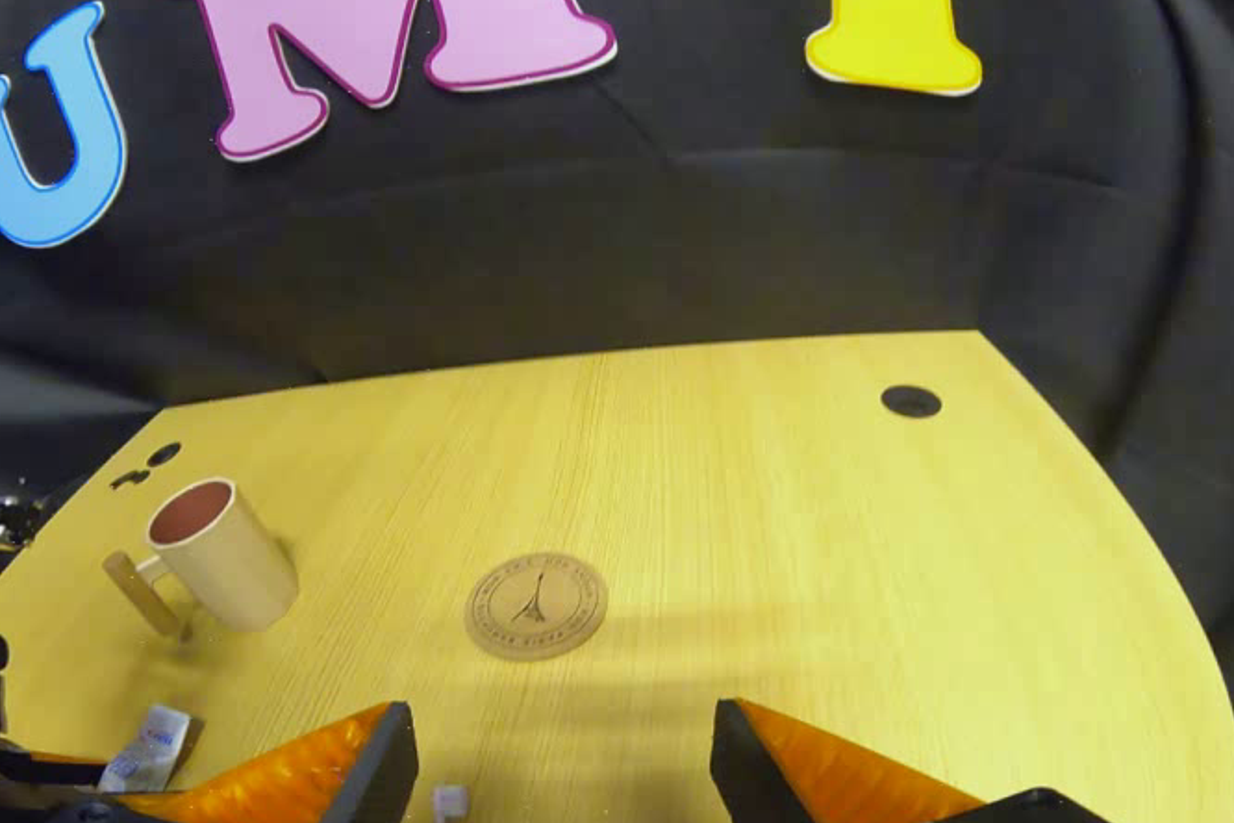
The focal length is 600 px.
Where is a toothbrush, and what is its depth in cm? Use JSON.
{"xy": [447, 794], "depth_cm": 25.5}
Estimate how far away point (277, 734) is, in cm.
30.0
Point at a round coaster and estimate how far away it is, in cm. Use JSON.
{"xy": [538, 603], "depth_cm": 35.8}
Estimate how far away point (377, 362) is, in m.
0.659
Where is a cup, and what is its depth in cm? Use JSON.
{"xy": [208, 538], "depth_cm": 34.2}
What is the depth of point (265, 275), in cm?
56.7
